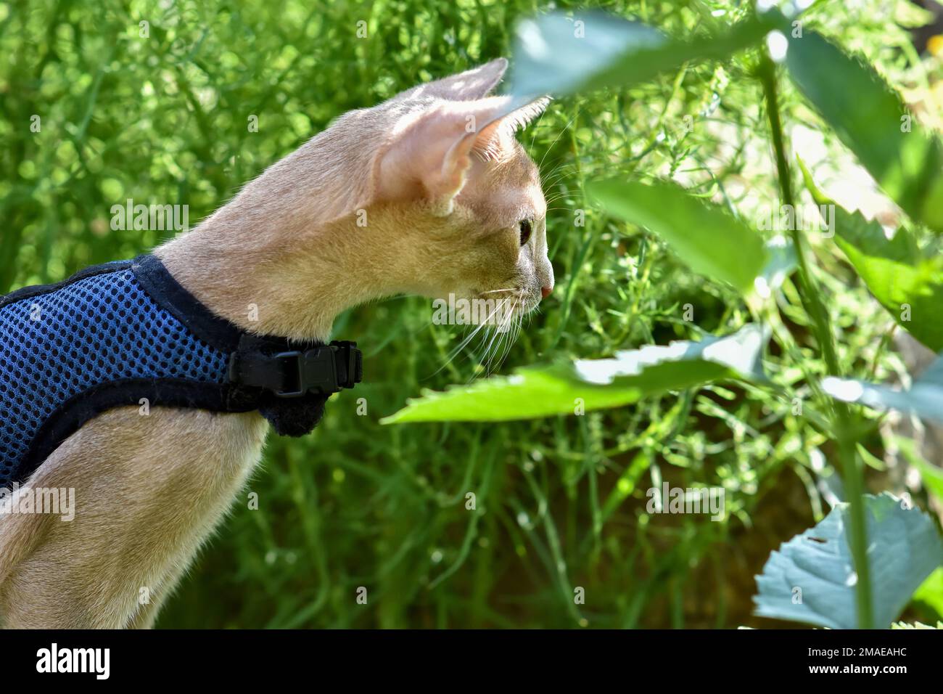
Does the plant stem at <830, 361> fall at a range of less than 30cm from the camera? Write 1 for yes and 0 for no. 0
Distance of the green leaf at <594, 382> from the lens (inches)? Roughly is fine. 15in
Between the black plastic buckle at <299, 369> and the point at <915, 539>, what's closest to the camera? The point at <915, 539>
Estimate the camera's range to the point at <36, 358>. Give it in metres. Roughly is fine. 0.59m
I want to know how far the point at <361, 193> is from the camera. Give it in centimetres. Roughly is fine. 59cm
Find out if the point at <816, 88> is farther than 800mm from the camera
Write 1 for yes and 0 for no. 0
